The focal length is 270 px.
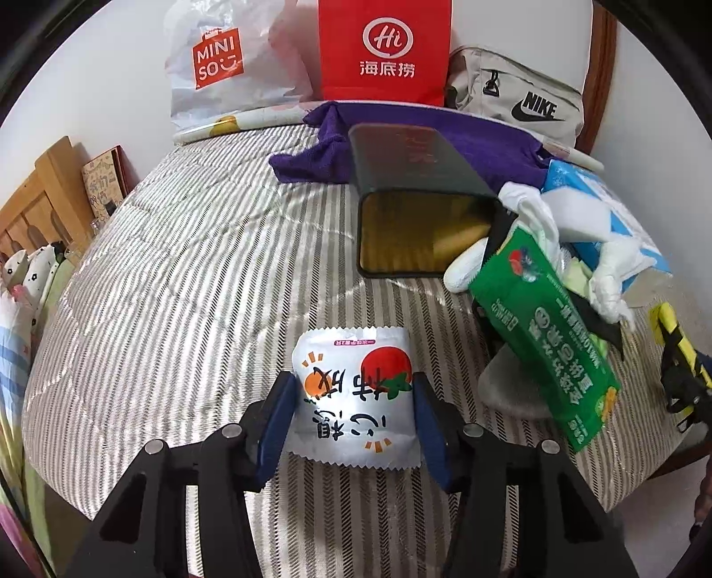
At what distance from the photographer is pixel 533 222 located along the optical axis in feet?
0.409

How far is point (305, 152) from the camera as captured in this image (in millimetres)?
208

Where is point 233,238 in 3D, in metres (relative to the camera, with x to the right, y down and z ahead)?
(-0.092, -0.055, 0.194)

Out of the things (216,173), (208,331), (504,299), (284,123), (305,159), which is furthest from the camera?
(284,123)

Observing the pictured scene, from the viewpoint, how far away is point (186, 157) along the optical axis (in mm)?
314

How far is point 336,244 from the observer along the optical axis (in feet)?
0.615

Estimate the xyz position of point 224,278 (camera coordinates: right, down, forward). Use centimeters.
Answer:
(-8.4, -2.0, 16.7)

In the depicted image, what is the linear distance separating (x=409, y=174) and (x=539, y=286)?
86mm

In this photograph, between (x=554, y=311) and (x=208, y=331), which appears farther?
(x=208, y=331)

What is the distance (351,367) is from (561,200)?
171 millimetres

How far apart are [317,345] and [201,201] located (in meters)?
0.211

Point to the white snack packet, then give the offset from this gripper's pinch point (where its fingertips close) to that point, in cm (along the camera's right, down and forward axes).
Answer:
(353,395), offset (0.1, 0.1, -2.1)

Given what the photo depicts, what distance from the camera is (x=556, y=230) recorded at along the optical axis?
12.1cm

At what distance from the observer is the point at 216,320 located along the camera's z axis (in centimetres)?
14.9

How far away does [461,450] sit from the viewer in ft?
0.231

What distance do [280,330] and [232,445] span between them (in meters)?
0.084

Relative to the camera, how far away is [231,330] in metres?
0.146

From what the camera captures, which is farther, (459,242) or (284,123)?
(284,123)
